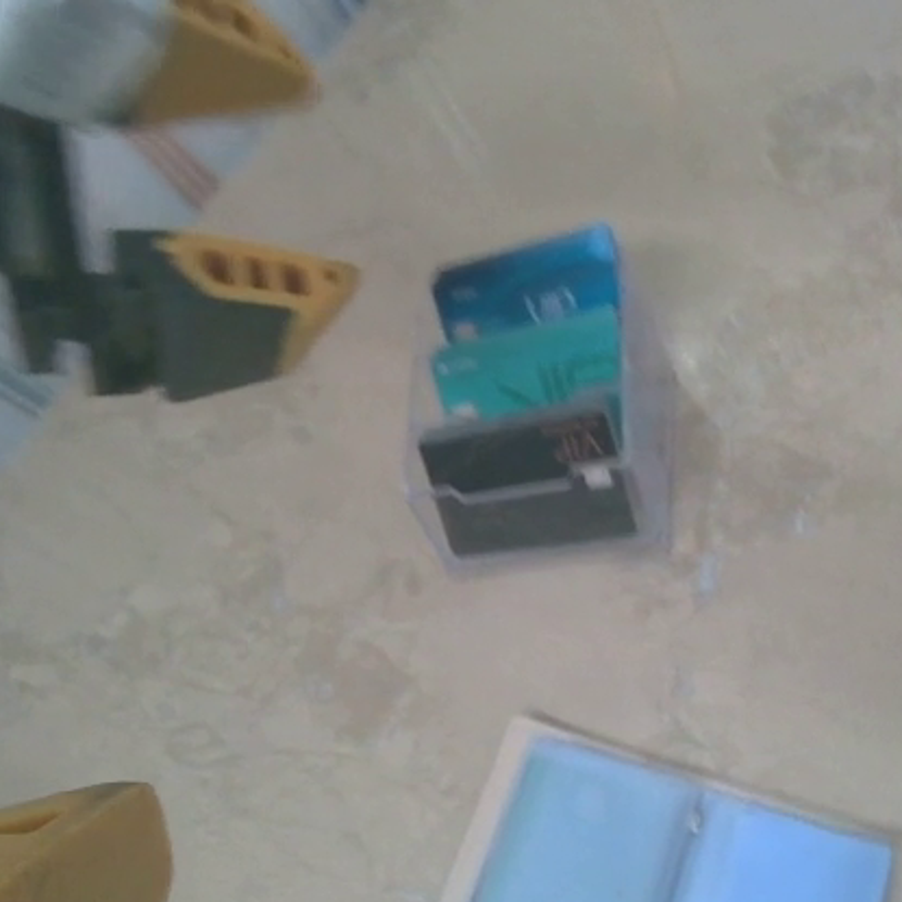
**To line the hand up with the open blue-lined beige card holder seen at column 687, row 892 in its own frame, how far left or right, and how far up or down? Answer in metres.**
right 0.036; down 0.166

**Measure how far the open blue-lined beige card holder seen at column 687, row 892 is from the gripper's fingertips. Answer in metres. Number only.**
0.213

